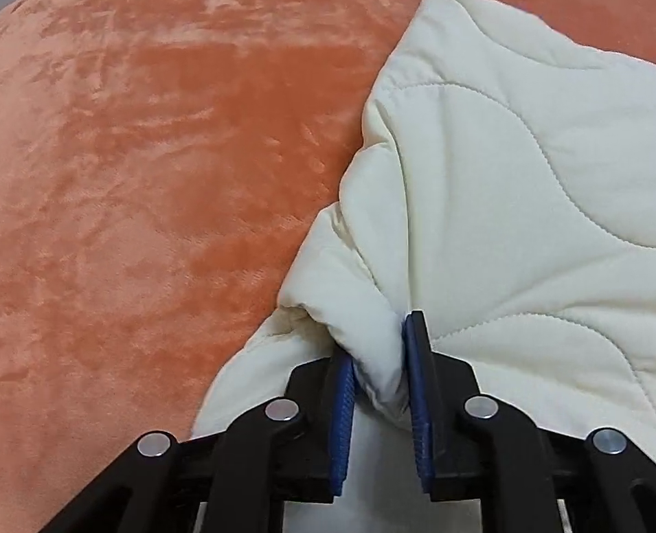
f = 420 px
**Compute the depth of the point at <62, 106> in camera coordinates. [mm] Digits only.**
189

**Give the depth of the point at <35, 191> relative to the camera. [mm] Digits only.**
160

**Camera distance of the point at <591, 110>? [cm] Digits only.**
17.9

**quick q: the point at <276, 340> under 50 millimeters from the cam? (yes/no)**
No

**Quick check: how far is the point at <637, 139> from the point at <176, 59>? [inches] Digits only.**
10.5

